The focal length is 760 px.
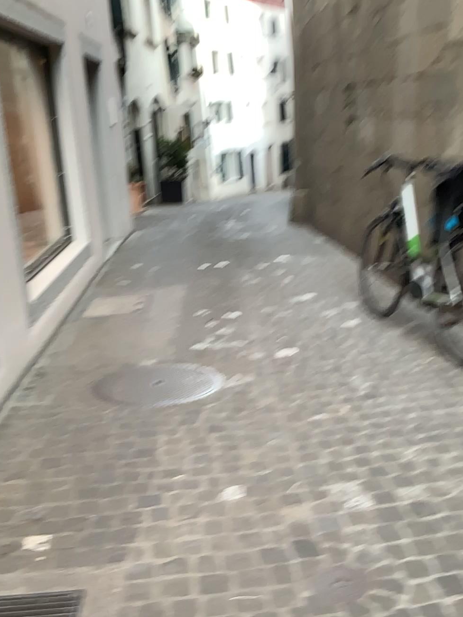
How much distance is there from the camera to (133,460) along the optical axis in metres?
3.29

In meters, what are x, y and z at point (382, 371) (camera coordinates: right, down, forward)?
(0.82, 0.34, 4.07)

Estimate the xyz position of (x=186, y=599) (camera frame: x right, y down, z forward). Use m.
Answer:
(-0.14, 0.90, 2.33)

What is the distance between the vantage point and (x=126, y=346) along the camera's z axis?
15.9 ft

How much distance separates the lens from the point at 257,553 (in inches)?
100.0

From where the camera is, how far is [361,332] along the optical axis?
4787mm

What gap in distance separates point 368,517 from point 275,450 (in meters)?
0.69

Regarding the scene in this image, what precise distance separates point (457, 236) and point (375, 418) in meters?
1.15

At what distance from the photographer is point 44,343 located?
4.82 m

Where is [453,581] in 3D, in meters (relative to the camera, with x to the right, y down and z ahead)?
(0.68, 0.84, 2.28)

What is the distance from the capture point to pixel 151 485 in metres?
3.07

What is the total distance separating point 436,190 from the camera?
404cm

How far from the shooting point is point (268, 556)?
2515mm

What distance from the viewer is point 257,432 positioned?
11.4 feet
